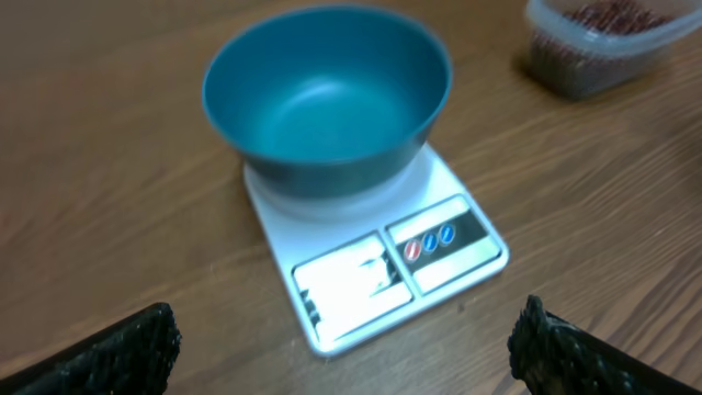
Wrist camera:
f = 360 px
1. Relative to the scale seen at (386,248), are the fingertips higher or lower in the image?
Lower.
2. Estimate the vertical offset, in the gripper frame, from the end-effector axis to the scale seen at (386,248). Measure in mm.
down by 73
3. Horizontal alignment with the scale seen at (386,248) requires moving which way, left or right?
right
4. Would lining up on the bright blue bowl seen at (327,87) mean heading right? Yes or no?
No.
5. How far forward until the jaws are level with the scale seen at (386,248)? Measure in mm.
143
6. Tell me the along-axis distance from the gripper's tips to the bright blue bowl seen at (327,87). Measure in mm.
261
